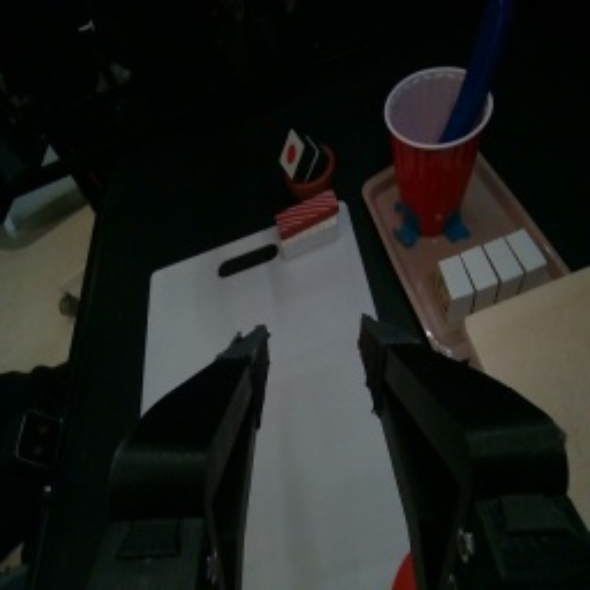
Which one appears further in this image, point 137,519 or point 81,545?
point 81,545

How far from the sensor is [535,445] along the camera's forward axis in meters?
0.07

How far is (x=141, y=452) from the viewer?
73mm

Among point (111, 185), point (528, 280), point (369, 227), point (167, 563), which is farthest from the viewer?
point (111, 185)

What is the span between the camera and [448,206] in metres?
0.36

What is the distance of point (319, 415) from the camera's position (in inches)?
13.06

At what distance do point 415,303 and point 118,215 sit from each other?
43.3 cm

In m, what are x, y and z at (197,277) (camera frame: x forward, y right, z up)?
(0.442, -0.122, 0.014)

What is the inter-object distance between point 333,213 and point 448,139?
5.38 inches

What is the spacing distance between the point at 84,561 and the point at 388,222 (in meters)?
0.39

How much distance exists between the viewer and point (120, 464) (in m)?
0.07

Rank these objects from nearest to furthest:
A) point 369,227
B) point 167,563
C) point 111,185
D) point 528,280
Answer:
point 167,563 → point 528,280 → point 369,227 → point 111,185

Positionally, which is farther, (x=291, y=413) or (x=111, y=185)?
(x=111, y=185)

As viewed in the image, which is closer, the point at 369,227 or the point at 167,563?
the point at 167,563

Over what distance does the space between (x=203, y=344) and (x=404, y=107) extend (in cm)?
27.7

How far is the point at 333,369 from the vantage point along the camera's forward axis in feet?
1.15

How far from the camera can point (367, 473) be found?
0.987 ft

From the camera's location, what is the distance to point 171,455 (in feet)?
0.24

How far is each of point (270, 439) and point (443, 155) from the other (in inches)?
9.60

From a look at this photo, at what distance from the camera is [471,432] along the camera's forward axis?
0.07 m

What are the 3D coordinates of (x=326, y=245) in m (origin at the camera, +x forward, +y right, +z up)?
(0.429, 0.034, 0.042)

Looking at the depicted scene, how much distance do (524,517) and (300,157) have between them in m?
0.41

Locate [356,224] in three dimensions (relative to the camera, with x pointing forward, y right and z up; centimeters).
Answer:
(43.1, 7.0, 6.1)
